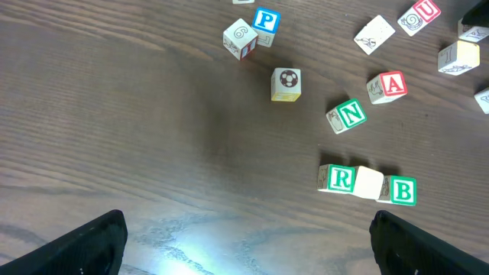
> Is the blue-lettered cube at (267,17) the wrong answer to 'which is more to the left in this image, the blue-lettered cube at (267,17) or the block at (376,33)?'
no
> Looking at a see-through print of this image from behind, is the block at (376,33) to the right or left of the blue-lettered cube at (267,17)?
left
